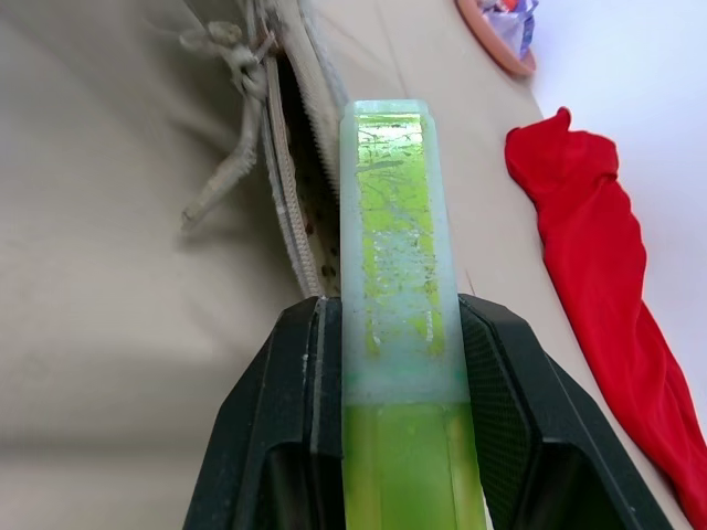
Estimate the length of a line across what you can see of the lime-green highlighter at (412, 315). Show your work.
Real span ≈ 2.3 cm
Opposite edges: (342, 319), (459, 313)
Apparent span = √((459 − 342)² + (319 − 313)²) = 117 px
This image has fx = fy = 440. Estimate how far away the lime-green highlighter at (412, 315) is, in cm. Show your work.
Depth = focal length × real span ÷ apparent span = 440 × 2.3 ÷ 117 = 8.6 cm
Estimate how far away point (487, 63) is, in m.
0.638
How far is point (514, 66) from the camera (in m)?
0.674
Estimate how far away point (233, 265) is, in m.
0.171
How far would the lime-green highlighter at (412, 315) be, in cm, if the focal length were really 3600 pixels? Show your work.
Depth = focal length × real span ÷ apparent span = 3600 × 2.3 ÷ 117 = 70.8 cm
